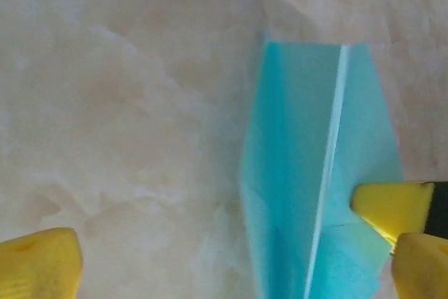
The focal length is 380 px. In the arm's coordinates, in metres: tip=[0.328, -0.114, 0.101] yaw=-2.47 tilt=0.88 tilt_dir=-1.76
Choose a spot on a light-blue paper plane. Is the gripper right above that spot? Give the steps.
Light-blue paper plane: at (322, 140)
Where the gripper would land: (95, 204)
Error right in the picture: about 0.089 m
Error up in the picture: about 0.028 m
Picture right, in the arm's axes = (cos(yaw), sin(yaw)) = (cos(-2.47), sin(-2.47)) = (-0.783, -0.622)
Picture up, in the arm's axes = (-sin(yaw), cos(yaw)) = (0.622, -0.783)
Move = error right * picture right + error up * picture up = 0.089 * (-0.783, -0.622) + 0.028 * (0.622, -0.783) = (-0.052, -0.077) m
Target = tip + move = (0.328, -0.114) + (-0.052, -0.077) = (0.276, -0.191) m
Length of the move = sqrt((-0.052)^2 + (-0.077)^2) = 0.093 m
Lined up (within 0.02 m)? 0.093 >= 0.02, so no
